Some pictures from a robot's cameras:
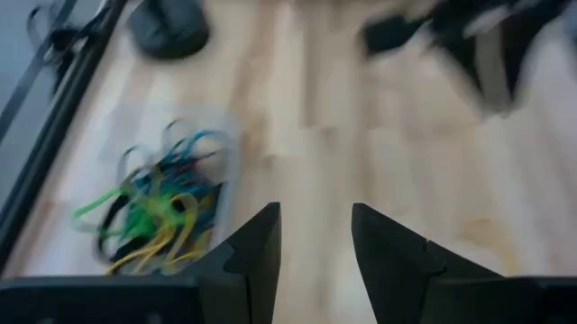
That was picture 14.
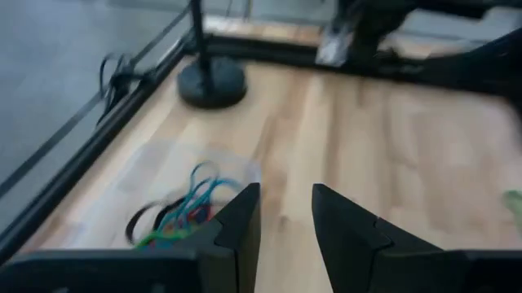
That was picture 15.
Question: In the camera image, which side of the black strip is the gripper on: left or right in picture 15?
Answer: right

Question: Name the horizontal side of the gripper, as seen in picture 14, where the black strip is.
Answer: left

